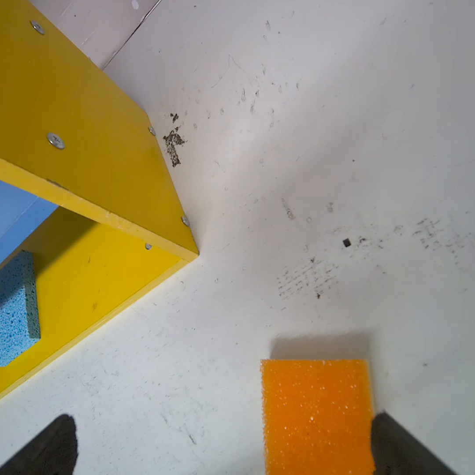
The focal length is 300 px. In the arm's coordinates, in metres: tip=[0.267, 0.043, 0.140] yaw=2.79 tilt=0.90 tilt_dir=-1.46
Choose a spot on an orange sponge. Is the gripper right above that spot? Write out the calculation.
Orange sponge: at (317, 439)
Going straight down, the gripper lands at: (311, 398)
Gap right in the picture ~ 0.003 m
Gap up in the picture ~ -0.021 m
Picture right, in the arm's axes = (cos(yaw), sin(yaw)) = (cos(2.79), sin(2.79)) = (-0.939, 0.344)
Picture up, in the arm's axes = (-sin(yaw), cos(yaw)) = (-0.344, -0.939)
Move = gap right * picture right + gap up * picture up = 0.003 * (-0.939, 0.344) + (-0.021) * (-0.344, -0.939) = (0.004, 0.021) m
New position = tip + move = (0.267, 0.043) + (0.004, 0.021) = (0.271, 0.064) m
Length of the move = sqrt(0.004**2 + 0.021**2) = 0.021 m
Lined up (within 0.02 m)? 0.021 >= 0.02, so no
